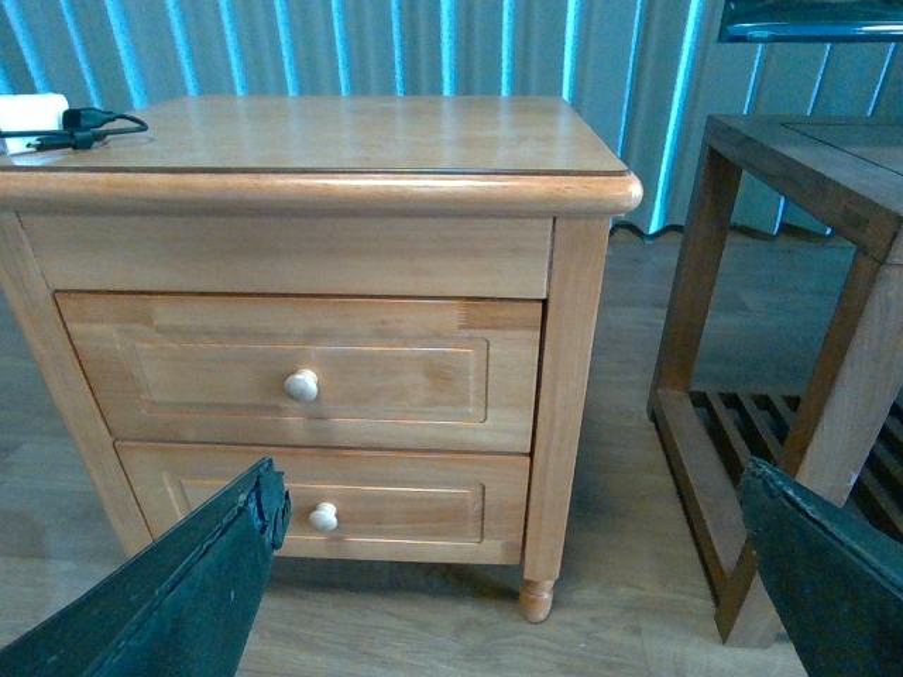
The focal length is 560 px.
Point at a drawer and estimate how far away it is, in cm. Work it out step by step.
Position in the image: (415, 374)
Opposite edges: (83, 368), (535, 377)
Span in pixels = √((535 - 83)² + (377 - 368)²) = 452 px
True span ≈ 36.9 cm
Distance = focal length · true span / span in pixels = 560 · 36.9 / 452 = 45.7 cm
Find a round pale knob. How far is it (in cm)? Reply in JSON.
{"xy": [302, 381], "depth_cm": 43.3}
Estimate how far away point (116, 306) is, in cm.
42.8
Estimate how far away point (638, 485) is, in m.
0.795
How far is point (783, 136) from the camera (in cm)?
57.1
